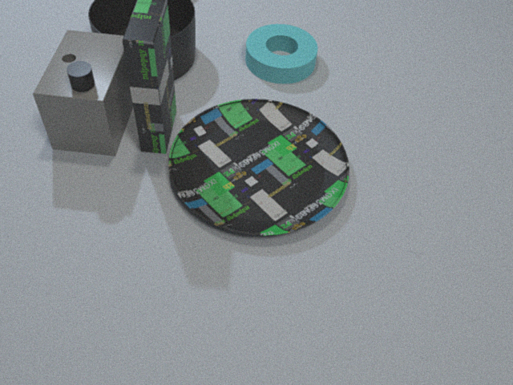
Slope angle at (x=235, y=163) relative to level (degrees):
0 degrees
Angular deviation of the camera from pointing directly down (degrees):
38 degrees
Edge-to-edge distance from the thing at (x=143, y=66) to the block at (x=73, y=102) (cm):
1.8 centimeters
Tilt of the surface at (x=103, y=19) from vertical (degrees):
2 degrees
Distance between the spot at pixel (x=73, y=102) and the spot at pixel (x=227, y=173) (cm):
13.1 centimeters
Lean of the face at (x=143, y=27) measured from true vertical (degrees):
90 degrees
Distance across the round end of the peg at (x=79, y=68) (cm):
1.8 centimeters
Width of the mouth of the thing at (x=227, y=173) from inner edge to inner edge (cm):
14.5 centimeters
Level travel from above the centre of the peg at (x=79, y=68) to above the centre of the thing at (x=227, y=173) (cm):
14.1 centimeters
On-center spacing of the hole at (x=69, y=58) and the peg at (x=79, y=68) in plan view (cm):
3.5 centimeters
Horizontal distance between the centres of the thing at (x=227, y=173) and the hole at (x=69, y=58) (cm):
16.5 centimeters
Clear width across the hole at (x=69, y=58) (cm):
1.1 centimeters
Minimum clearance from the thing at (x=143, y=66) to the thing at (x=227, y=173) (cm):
0.5 centimeters
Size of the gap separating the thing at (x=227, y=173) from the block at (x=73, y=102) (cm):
4.6 centimeters
